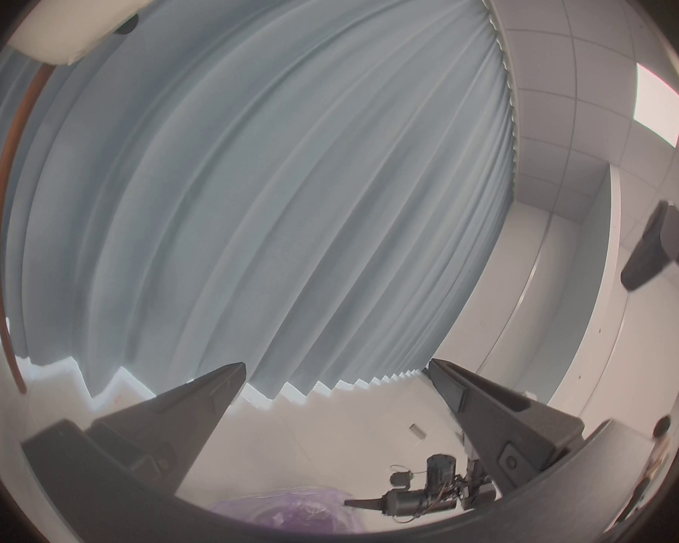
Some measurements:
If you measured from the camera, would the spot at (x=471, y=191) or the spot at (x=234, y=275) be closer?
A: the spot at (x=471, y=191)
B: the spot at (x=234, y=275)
B
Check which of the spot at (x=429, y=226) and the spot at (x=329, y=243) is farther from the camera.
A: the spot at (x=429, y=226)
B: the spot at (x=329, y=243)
A
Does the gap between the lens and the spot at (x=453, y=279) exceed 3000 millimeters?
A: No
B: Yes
A
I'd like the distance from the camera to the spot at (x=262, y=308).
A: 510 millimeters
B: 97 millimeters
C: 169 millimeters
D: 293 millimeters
A
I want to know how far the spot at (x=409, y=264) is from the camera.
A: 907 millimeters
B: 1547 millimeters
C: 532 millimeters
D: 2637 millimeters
A
